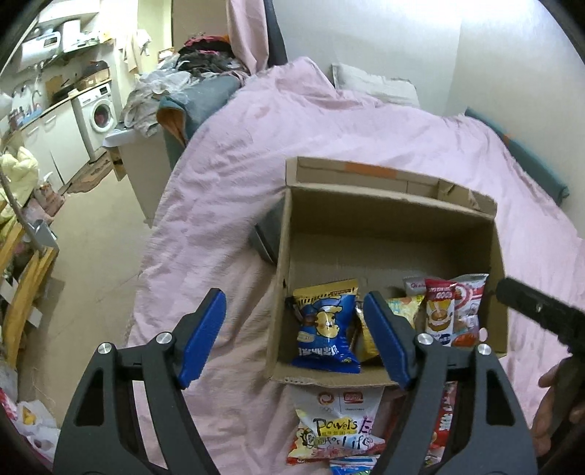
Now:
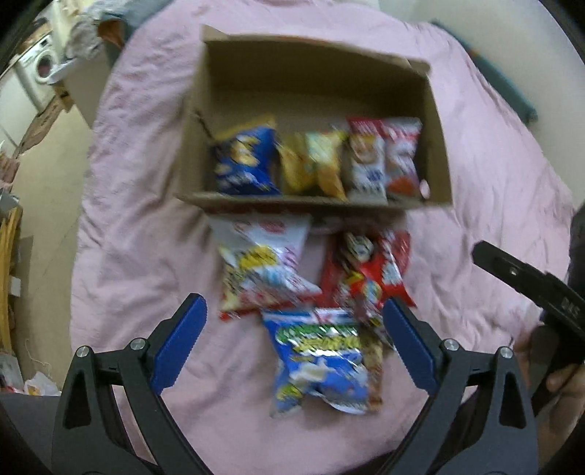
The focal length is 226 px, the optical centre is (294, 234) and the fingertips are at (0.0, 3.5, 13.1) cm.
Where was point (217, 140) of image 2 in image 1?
[295, 297]
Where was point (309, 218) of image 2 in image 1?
[383, 386]
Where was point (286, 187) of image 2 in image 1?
[363, 353]
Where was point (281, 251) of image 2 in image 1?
[360, 421]
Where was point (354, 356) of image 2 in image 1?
out of view
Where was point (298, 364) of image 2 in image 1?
out of view
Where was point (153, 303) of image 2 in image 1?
[217, 440]
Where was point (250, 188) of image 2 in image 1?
[332, 360]
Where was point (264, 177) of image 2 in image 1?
[343, 343]
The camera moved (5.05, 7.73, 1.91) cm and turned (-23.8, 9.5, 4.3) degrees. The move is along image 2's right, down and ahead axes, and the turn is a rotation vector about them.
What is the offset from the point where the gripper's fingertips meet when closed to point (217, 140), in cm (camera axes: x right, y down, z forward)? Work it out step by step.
In image 1: (295, 297)
Lens distortion: too large to triangulate
Estimated depth ≈ 24.5 cm
Right of the camera ≈ -9.3 cm
Down from the camera ≈ -11.4 cm
Offset = (right, down, depth) - fingertips = (-9.3, -11.4, 24.5) - (0.0, 3.5, 13.1) = (-9.3, -14.9, 11.4) cm
Would closing now pinch that exact spot? no
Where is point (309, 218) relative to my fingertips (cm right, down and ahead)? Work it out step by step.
In image 1: (383, 386)
Lens distortion: too large to triangulate
Estimated depth ≈ 22.5 cm
Right of the camera ≈ 1.6 cm
Down from the camera ≈ -1.7 cm
Offset = (right, down, depth) - fingertips = (1.6, -1.7, 22.5) - (0.0, 3.5, 13.1) = (1.6, -5.2, 9.4) cm
Would closing now pinch that exact spot? no
